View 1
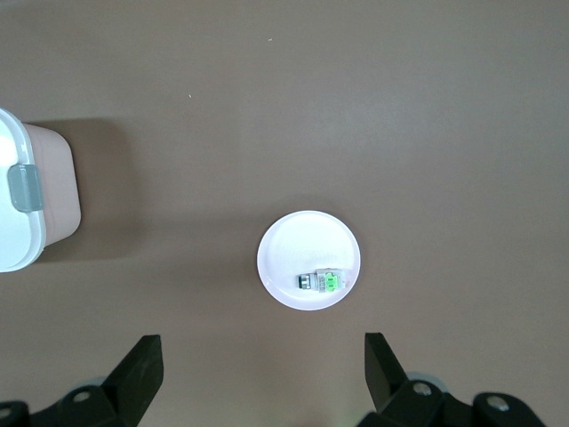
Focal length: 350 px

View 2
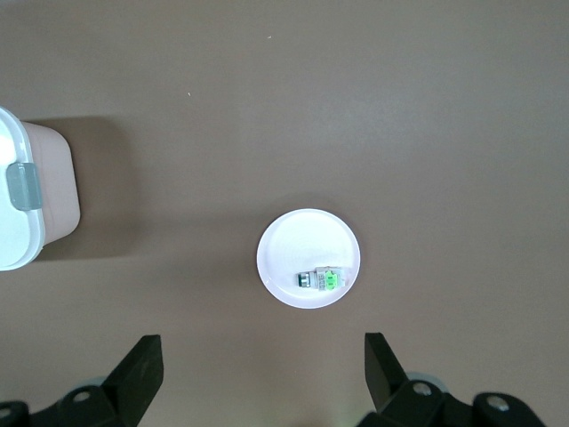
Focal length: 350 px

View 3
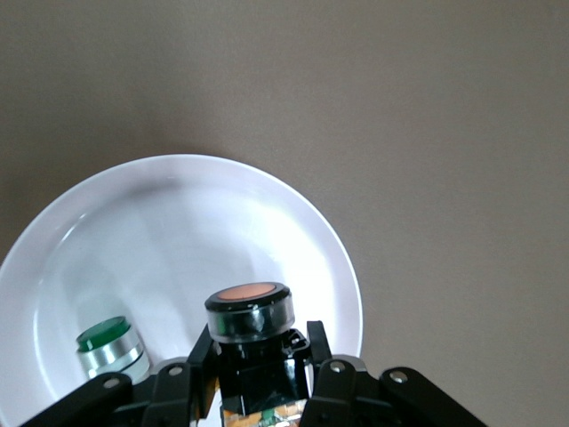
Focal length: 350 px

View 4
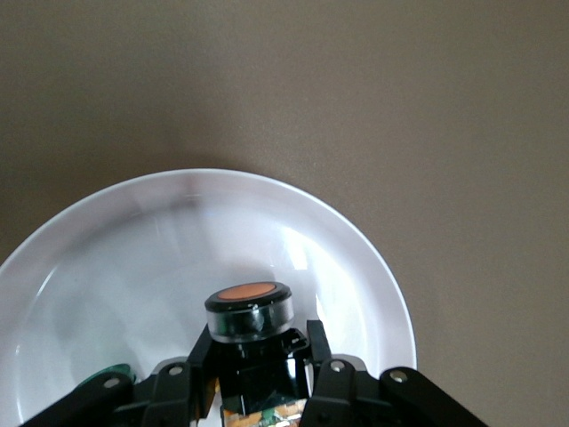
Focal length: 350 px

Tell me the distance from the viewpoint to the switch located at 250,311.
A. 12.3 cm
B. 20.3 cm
A

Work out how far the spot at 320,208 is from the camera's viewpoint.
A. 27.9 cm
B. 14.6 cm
B

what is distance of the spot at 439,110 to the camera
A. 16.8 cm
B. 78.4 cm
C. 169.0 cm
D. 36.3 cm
A

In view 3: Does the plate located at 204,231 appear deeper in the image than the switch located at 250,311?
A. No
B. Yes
B

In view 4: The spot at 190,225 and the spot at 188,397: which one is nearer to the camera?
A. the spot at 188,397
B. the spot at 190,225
A

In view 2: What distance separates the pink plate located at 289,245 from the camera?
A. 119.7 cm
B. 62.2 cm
B

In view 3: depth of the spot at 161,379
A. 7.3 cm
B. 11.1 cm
B

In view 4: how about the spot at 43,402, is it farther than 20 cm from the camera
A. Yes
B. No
B

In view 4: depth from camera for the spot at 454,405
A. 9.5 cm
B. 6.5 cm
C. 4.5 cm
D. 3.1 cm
A

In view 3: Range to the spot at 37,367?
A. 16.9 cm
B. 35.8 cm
A

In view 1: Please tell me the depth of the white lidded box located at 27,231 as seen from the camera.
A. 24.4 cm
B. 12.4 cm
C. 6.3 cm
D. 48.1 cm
D

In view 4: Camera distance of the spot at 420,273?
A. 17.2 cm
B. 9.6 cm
A

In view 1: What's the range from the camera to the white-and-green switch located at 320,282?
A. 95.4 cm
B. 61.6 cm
B

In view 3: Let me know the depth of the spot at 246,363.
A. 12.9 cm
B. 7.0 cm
A

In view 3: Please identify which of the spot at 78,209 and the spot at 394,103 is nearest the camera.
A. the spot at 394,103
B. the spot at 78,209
B

